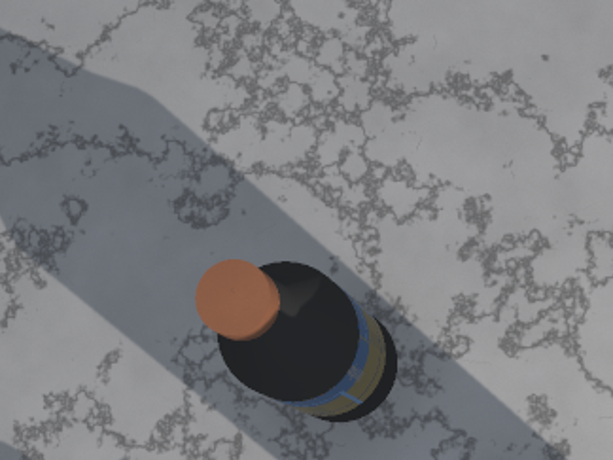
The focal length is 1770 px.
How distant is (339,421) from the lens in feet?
2.954

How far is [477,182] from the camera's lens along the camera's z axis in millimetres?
917

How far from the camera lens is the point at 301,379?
0.764 meters

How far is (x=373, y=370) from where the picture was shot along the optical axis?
84.4cm

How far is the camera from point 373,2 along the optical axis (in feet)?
3.105

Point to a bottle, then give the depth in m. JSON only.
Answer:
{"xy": [297, 337], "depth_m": 0.741}
